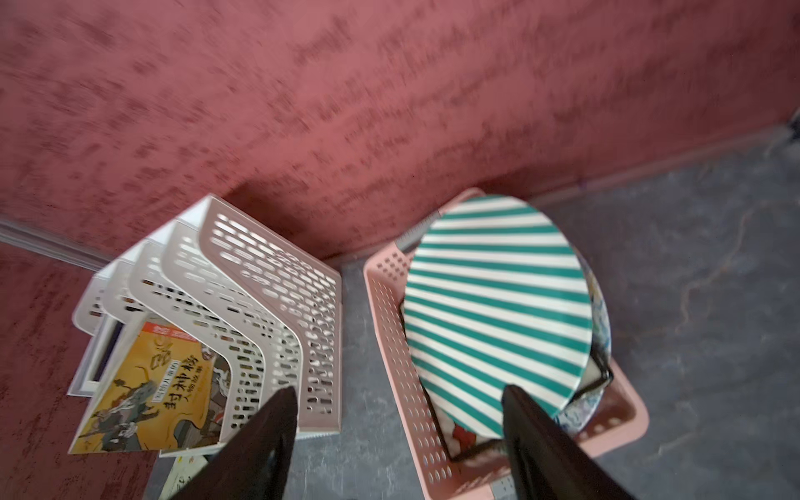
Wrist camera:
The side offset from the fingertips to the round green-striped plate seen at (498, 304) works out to 117mm right.
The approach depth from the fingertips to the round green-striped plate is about 199mm.
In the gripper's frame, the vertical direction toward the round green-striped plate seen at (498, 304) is down.
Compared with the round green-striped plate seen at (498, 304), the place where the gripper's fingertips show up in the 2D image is lower.
